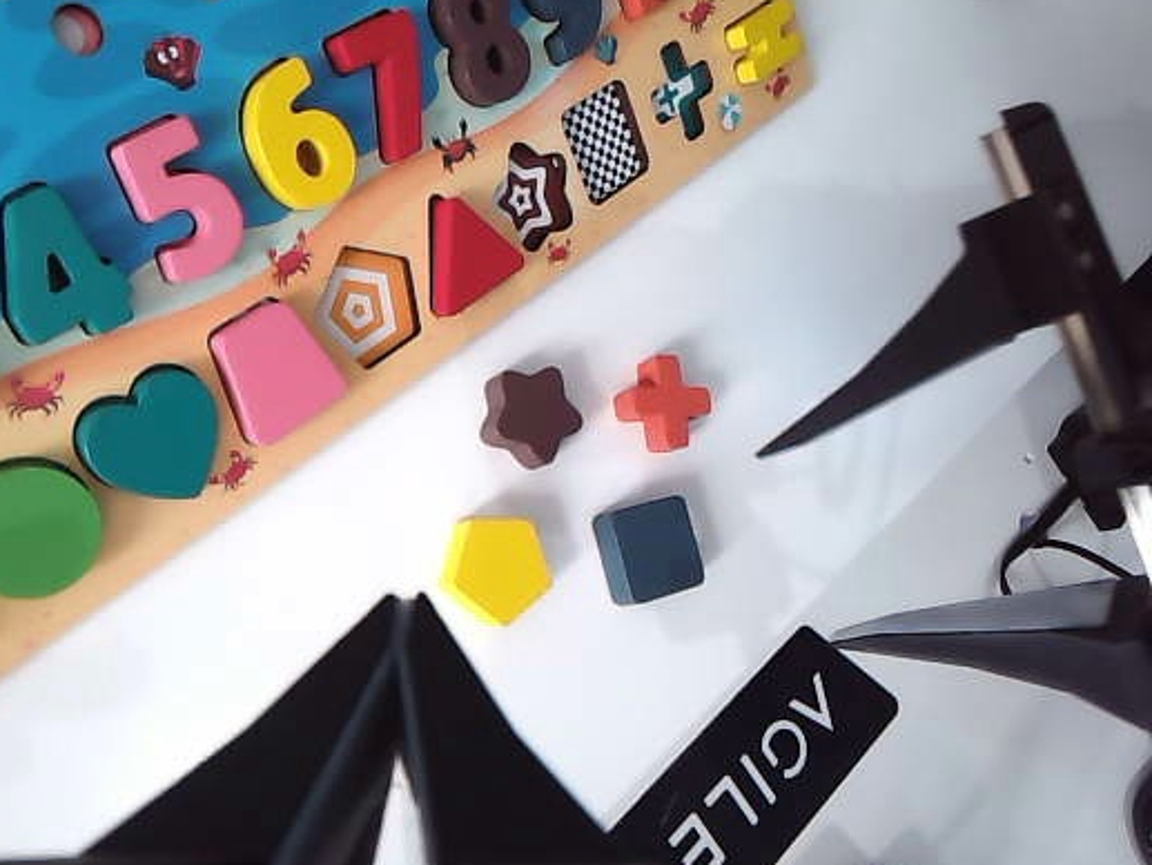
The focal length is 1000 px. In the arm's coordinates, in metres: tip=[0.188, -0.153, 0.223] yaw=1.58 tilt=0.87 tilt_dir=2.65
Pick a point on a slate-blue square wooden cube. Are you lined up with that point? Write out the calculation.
Slate-blue square wooden cube: at (649, 549)
Where the gripper would land if lowered vertically: (175, 691)
Offset right in the image ~ 0.151 m
Offset up in the image ~ 0.048 m
Image right, in the arm's axes = (cos(yaw), sin(yaw)) = (cos(1.58), sin(1.58)) = (-0.009, 1.000)
Image up, in the arm's axes = (-sin(yaw), cos(yaw)) = (-1.000, -0.009)
Move = offset right * image right + offset up * image up = 0.151 * (-0.009, 1.000) + 0.048 * (-1.000, -0.009) = (-0.049, 0.151) m
Goal = tip + move = (0.188, -0.153) + (-0.049, 0.151) = (0.139, -0.002) m
Distance to move = sqrt((-0.049)**2 + 0.151**2) = 0.159 m
Lined up (within 0.02 m)? 0.159 >= 0.02, so no
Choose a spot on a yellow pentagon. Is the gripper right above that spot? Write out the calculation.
Yellow pentagon: at (495, 576)
Where the gripper would land if lowered vertically: (175, 691)
Offset right in the image ~ 0.093 m
Offset up in the image ~ 0.035 m
Image right, in the arm's axes = (cos(yaw), sin(yaw)) = (cos(1.58), sin(1.58)) = (-0.009, 1.000)
Image up, in the arm's axes = (-sin(yaw), cos(yaw)) = (-1.000, -0.009)
Move = offset right * image right + offset up * image up = 0.093 * (-0.009, 1.000) + 0.035 * (-1.000, -0.009) = (-0.036, 0.093) m
Goal = tip + move = (0.188, -0.153) + (-0.036, 0.093) = (0.152, -0.060) m
Distance to move = sqrt((-0.036)**2 + 0.093**2) = 0.100 m
Lined up (within 0.02 m)? 0.100 >= 0.02, so no
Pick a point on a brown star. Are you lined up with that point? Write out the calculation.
Brown star: at (531, 420)
Where the gripper would land if lowered vertically: (175, 691)
Offset right in the image ~ 0.106 m
Offset up in the image ~ 0.088 m
Image right, in the arm's axes = (cos(yaw), sin(yaw)) = (cos(1.58), sin(1.58)) = (-0.009, 1.000)
Image up, in the arm's axes = (-sin(yaw), cos(yaw)) = (-1.000, -0.009)
Move = offset right * image right + offset up * image up = 0.106 * (-0.009, 1.000) + 0.088 * (-1.000, -0.009) = (-0.089, 0.105) m
Goal = tip + move = (0.188, -0.153) + (-0.089, 0.105) = (0.099, -0.048) m
Distance to move = sqrt((-0.089)**2 + 0.105**2) = 0.138 m
Lined up (within 0.02 m)? 0.138 >= 0.02, so no
